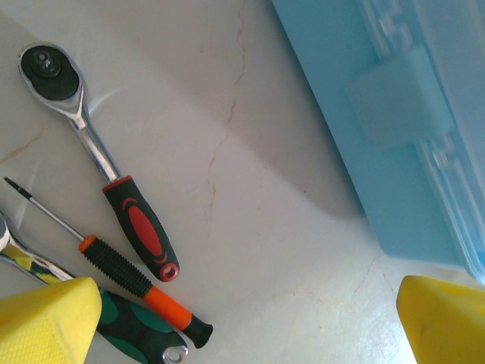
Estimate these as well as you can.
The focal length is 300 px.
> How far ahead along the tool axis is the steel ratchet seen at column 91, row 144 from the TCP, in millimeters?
92 millimeters forward.
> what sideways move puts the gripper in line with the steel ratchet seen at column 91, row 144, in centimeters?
8.9 centimeters to the left, more or less.
